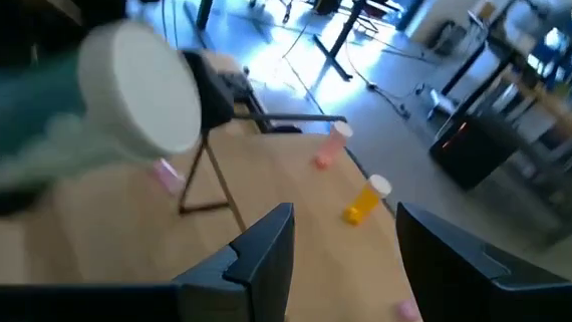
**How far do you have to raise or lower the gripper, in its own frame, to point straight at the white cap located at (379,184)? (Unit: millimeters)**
down by 90 mm

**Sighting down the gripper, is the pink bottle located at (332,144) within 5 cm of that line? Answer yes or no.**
no

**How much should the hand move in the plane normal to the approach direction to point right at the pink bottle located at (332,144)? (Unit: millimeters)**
right by 3 mm, down by 68 mm

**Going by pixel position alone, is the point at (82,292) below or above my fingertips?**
below

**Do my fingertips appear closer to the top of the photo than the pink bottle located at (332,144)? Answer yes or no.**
no

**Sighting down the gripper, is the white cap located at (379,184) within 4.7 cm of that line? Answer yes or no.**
no

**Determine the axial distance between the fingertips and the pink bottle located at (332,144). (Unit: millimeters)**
282 mm

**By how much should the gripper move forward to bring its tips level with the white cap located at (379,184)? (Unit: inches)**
8.6 in

